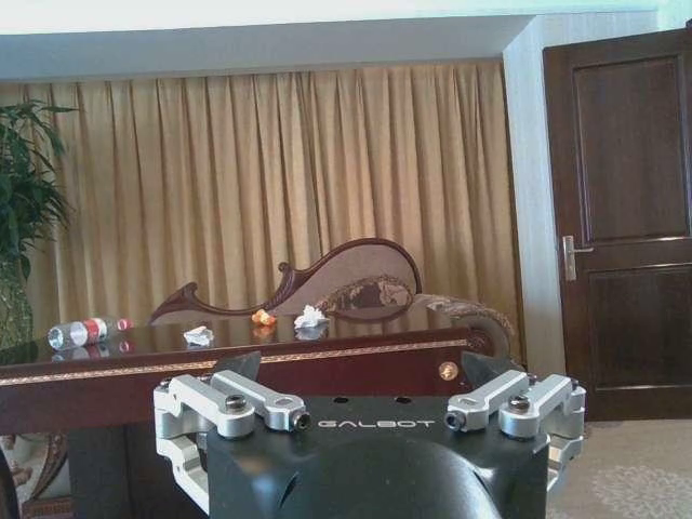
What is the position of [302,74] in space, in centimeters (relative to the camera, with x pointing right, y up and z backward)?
(-28.7, 137.9, -310.7)

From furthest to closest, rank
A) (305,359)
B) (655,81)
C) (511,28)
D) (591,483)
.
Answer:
(511,28) → (655,81) → (591,483) → (305,359)

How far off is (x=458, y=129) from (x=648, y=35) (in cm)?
123.2

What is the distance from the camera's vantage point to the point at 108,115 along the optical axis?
2999mm

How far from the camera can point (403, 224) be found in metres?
3.178

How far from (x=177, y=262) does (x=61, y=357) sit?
2.155 meters

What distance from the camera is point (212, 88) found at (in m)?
3.053

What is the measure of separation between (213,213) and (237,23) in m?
1.284

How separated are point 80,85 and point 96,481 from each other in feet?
9.053

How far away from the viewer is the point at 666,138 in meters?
2.184

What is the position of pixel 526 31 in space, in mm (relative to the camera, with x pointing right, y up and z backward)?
(1100, 1369, -2507)

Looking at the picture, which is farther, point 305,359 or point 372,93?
point 372,93

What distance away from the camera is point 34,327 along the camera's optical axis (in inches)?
116.19

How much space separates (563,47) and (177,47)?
2173mm

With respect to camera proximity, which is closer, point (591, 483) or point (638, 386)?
point (591, 483)

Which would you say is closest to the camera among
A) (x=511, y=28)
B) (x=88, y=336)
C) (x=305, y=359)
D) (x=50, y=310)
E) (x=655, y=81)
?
(x=305, y=359)

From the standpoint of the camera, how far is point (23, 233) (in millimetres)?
2330

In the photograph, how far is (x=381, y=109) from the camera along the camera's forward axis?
3.172m

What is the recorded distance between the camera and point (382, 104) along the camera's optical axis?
124.88 inches

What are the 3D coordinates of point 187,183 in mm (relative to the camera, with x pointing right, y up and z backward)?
(-1107, 564, -3046)

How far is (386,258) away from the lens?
2.563 meters

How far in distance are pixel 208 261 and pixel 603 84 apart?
104.74 inches
